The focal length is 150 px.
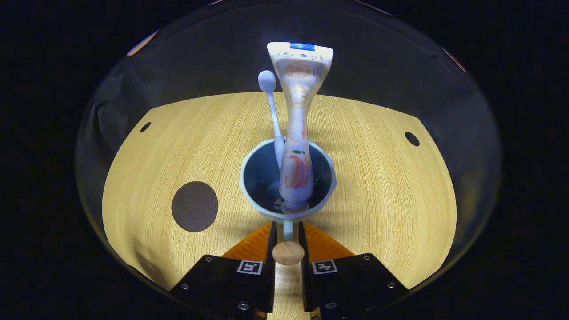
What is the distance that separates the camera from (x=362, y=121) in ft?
1.075

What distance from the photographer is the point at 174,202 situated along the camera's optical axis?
0.644 ft

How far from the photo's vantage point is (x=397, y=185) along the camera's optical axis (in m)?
0.224

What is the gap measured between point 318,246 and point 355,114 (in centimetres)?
38.1

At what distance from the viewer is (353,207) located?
20.6 centimetres

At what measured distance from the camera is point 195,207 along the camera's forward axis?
0.642ft

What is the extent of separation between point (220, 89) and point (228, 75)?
0.230 feet

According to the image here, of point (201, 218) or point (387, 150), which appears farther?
point (387, 150)

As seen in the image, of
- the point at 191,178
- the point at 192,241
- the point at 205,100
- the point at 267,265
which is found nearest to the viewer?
the point at 267,265

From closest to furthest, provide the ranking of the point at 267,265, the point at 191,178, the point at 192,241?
the point at 267,265 → the point at 192,241 → the point at 191,178

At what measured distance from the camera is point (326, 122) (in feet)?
1.031

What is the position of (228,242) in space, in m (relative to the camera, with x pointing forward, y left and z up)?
(0.167, 0.083, -0.132)

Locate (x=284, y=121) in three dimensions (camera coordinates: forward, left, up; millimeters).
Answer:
(312, 1, 110)

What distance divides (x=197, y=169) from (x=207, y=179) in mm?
39

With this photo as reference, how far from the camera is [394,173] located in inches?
9.44

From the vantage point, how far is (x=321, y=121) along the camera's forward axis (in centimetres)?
31.6

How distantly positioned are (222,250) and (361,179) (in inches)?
10.62

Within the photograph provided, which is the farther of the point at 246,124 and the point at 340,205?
the point at 246,124

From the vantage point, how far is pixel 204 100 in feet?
1.252

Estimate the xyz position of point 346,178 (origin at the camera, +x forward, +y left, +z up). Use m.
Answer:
(0.236, -0.108, -0.030)

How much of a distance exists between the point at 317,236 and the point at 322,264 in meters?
0.045

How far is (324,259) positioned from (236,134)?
0.940 feet
